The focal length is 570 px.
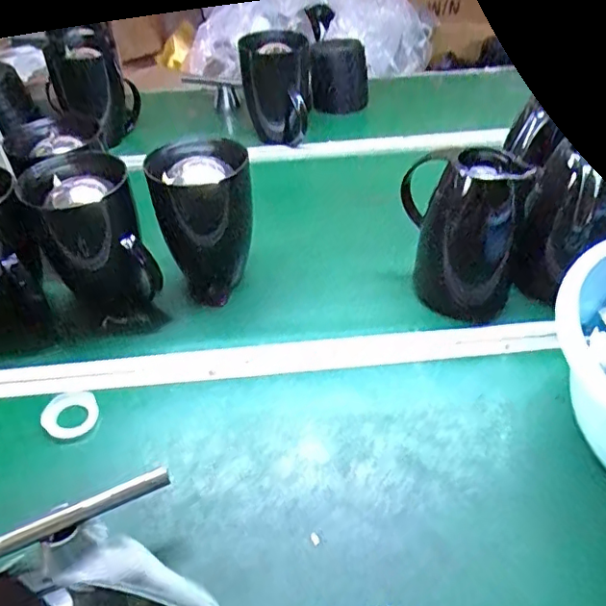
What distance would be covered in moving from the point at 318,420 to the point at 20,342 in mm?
529

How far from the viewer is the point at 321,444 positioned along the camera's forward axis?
0.607 metres

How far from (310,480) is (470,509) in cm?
15.9

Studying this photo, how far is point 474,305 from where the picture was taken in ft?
2.477

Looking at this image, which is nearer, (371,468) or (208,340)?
(371,468)

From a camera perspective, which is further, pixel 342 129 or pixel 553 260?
pixel 342 129

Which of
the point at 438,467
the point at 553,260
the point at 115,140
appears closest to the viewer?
the point at 438,467

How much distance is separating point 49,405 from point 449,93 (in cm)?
117.0

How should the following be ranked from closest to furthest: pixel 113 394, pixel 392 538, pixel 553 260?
1. pixel 392 538
2. pixel 113 394
3. pixel 553 260

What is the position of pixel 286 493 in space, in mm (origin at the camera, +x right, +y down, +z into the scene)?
(-17, 191, 567)

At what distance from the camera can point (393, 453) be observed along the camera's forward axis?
594 mm

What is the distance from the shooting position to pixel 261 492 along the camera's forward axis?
0.568 meters

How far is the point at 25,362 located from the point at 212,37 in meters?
1.626

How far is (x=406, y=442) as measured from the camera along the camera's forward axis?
601mm

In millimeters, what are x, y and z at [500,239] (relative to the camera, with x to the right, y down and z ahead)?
(246, -80, 704)

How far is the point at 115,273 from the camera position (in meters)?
0.775

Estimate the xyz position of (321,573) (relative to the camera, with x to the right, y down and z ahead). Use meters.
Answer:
(0.017, 0.242, 0.506)

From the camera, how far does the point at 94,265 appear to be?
0.785 metres

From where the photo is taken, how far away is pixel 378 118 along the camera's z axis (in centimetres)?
134.6

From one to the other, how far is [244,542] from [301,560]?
5.6cm

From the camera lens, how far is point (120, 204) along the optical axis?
2.313 ft

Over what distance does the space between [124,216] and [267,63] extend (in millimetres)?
517

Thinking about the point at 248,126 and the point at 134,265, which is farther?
the point at 248,126
